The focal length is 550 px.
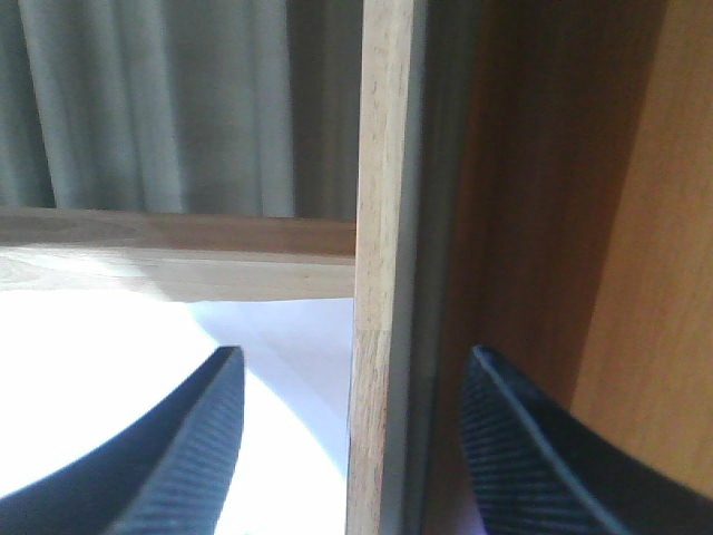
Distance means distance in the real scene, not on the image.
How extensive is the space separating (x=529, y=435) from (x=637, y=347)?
284 mm

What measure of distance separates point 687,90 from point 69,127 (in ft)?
1.966

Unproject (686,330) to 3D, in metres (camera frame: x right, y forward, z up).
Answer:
(0.168, 0.283, -0.040)

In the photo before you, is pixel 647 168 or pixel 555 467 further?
pixel 647 168

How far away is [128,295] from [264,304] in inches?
4.24

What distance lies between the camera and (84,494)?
0.222 feet

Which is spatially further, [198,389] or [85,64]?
[85,64]

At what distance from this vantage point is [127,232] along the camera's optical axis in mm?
494

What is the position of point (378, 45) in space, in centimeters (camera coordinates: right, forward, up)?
(0.7, 18.6, 6.9)

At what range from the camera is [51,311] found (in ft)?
1.271

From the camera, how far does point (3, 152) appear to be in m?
0.621

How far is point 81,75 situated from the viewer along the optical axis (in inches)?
23.74

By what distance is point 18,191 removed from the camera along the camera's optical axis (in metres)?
0.622

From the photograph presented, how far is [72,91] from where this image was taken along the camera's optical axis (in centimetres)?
61.0

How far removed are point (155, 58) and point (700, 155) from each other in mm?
525

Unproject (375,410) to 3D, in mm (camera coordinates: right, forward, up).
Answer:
(7, 189, -55)

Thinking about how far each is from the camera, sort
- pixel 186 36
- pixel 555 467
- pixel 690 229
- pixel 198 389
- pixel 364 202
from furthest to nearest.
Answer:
pixel 186 36, pixel 690 229, pixel 364 202, pixel 198 389, pixel 555 467

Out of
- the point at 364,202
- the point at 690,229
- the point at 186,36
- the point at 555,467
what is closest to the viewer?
the point at 555,467

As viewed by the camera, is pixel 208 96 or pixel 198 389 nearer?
pixel 198 389

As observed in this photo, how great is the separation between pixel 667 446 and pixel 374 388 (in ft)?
0.680

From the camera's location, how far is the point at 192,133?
2.072 ft

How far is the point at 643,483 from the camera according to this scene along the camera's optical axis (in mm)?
71

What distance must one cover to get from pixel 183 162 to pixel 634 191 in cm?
48.5
